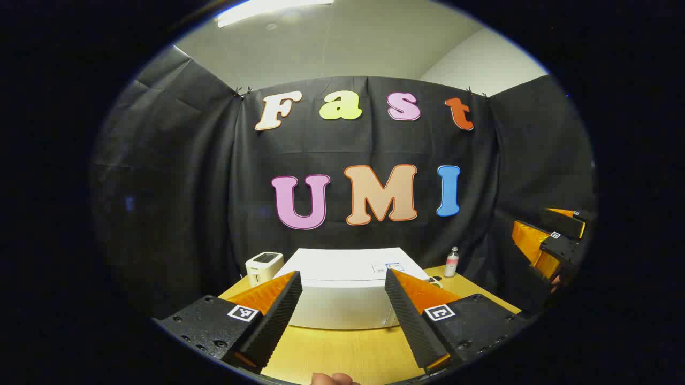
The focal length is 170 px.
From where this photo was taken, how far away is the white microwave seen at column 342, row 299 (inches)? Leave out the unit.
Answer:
13.6
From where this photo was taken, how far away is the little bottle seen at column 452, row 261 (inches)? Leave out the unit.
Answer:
23.3
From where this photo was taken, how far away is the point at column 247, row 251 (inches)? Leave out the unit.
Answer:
30.4
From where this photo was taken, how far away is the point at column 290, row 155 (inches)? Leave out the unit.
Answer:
30.5
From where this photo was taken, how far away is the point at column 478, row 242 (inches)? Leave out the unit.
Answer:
26.1
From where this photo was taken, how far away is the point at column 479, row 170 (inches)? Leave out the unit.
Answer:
27.3
